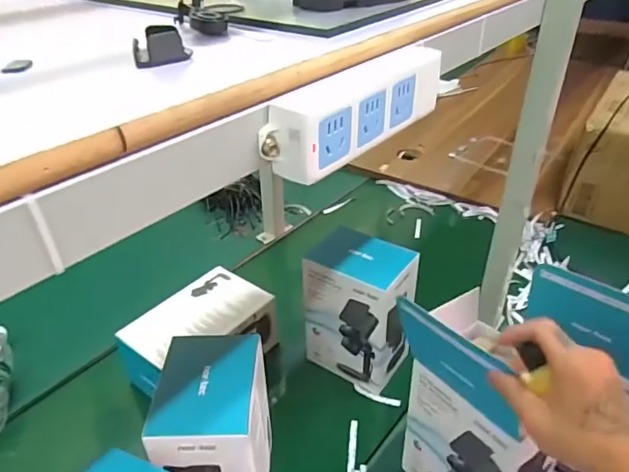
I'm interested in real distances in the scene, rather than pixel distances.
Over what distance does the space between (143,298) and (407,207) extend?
0.73m

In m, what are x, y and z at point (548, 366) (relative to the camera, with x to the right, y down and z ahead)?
(0.182, 0.102, 0.389)

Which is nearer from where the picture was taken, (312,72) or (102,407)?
(312,72)

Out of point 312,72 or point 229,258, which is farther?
point 229,258

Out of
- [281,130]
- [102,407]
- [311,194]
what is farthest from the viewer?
[311,194]

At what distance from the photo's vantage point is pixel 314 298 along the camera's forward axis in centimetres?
82.9

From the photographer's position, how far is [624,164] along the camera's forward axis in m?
1.15

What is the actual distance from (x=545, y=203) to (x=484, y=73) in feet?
3.38

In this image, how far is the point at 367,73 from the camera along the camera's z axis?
34.5 centimetres

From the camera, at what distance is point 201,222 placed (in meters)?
1.32

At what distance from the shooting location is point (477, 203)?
52.24 inches

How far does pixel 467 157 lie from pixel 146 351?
1.12 meters

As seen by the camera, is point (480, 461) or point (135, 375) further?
point (135, 375)

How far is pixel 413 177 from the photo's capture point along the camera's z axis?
1.47 m

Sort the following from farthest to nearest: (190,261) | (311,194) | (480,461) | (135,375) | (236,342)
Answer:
(311,194) > (190,261) > (135,375) > (236,342) > (480,461)

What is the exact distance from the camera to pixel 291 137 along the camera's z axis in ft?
0.99

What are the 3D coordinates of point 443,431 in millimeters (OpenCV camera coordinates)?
(158, 239, 609)

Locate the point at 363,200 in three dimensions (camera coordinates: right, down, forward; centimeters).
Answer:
(13.8, -9.9, 141.5)

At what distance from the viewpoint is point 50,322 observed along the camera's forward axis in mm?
1076

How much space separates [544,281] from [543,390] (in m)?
0.20

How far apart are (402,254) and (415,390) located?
0.782 ft

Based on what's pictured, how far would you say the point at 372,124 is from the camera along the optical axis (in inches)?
13.66

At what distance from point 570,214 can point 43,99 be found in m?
1.28
